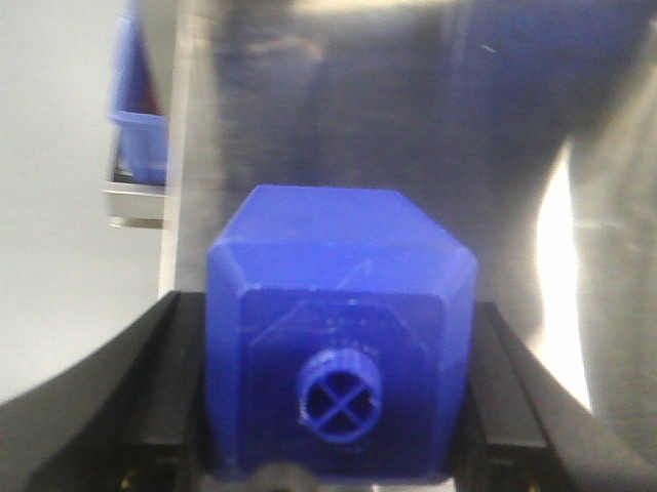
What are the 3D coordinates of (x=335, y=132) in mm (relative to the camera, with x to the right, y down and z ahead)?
(14, -66, 364)

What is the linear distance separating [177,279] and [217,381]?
204 mm

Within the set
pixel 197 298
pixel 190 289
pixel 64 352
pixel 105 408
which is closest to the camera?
pixel 105 408

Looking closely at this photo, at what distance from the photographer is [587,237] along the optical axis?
33.6 cm

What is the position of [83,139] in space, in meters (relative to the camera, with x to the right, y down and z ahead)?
(-0.525, -0.191, 1.154)

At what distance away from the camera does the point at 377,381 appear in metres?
0.083

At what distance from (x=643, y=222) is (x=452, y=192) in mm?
135

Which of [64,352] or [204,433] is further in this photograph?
[64,352]

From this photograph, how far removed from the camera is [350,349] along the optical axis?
8.3cm

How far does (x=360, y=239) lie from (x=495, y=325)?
0.036m

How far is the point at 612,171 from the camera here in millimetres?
377

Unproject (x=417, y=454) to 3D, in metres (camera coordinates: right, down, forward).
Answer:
(0.018, 0.040, 0.089)

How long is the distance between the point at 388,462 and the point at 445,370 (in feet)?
0.067

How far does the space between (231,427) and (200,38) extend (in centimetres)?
38.0

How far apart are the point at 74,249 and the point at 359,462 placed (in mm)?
1108

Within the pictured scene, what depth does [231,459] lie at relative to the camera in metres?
0.089

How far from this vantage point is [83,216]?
1094 mm

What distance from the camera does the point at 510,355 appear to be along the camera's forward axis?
95 millimetres

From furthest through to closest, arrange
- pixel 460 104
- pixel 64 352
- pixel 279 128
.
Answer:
pixel 64 352 → pixel 460 104 → pixel 279 128

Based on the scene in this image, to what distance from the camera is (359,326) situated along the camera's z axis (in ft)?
0.270

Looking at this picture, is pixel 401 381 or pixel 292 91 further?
pixel 292 91

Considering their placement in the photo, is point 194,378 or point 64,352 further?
point 64,352

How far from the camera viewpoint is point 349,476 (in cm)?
9.1
